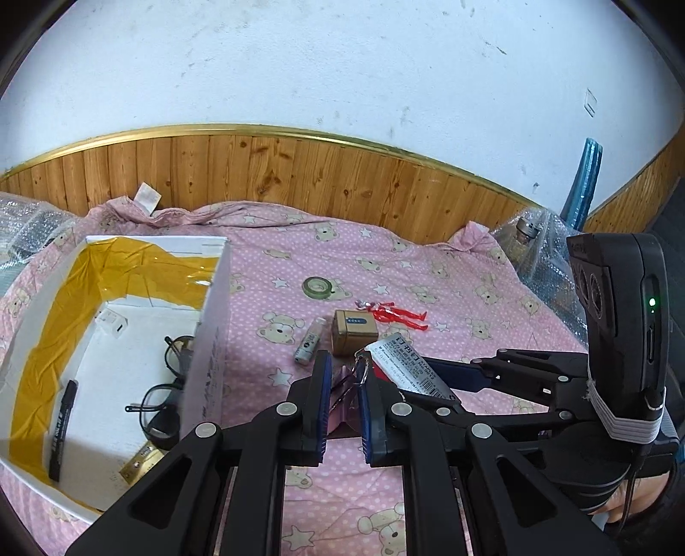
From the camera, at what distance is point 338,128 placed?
46.9cm

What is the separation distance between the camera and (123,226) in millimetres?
428

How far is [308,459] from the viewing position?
0.219 ft

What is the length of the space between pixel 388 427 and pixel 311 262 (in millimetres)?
425

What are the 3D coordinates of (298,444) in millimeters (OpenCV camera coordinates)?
(-13, 46, 68)

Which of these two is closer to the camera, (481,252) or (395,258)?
(395,258)

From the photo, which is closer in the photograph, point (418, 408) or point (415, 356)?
point (418, 408)

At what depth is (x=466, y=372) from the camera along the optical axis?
15.2 cm

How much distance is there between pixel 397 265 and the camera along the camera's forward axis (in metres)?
0.554

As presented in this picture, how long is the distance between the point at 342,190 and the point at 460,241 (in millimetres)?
356

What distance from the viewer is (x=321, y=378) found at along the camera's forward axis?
3.83 inches

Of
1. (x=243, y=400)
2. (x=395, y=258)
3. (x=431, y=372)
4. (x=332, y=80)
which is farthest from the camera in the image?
(x=395, y=258)

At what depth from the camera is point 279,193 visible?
1.746ft

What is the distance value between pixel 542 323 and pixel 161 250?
0.752 metres

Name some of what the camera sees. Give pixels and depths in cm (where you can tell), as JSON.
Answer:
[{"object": "black marker", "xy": [62, 432]}, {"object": "small white tube", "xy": [309, 340], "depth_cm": 34.0}, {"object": "open white cardboard box", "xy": [214, 325]}, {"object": "green tape roll", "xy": [318, 287], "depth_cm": 44.6}, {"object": "gold tin", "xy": [354, 327], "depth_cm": 32.5}, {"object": "pink binder clip", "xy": [343, 385]}]

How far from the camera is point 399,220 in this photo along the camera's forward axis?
0.628 metres

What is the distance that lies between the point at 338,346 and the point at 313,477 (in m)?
0.165

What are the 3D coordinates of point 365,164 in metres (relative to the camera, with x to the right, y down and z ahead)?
(0.051, -0.274, 0.525)
